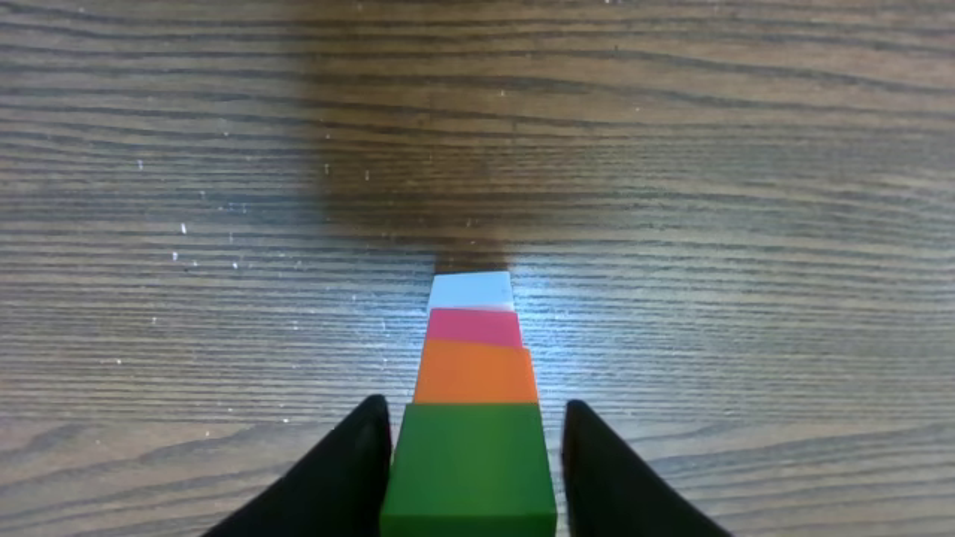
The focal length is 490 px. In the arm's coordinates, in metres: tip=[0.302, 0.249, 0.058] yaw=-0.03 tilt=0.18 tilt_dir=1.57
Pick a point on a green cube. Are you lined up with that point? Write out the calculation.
Green cube: at (469, 484)
Going straight down, the gripper lands at: (480, 295)
Error right in the image ~ 0.000 m
Error up in the image ~ 0.007 m, after correcting for the viewing angle (in raw pixels, the point is below the landing spot)
Image right, in the arm's axes = (cos(yaw), sin(yaw)) = (cos(-0.03), sin(-0.03)) = (1.000, -0.030)
Image up, in the arm's axes = (-sin(yaw), cos(yaw)) = (0.030, 1.000)
Move = error right * image right + error up * image up = 0.000 * (1.000, -0.030) + 0.007 * (0.030, 1.000) = (0.000, 0.007) m
Goal = tip + move = (0.302, 0.249) + (0.000, 0.007) = (0.302, 0.256) m
Length of the move = sqrt(0.000**2 + 0.007**2) = 0.007 m
Lined up (within 0.02 m)? 0.007 < 0.02, so yes
